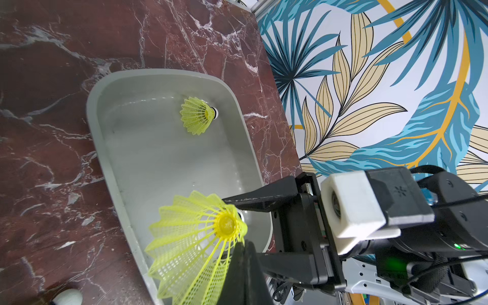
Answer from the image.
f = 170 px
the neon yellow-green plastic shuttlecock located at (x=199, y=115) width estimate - 6.2 cm
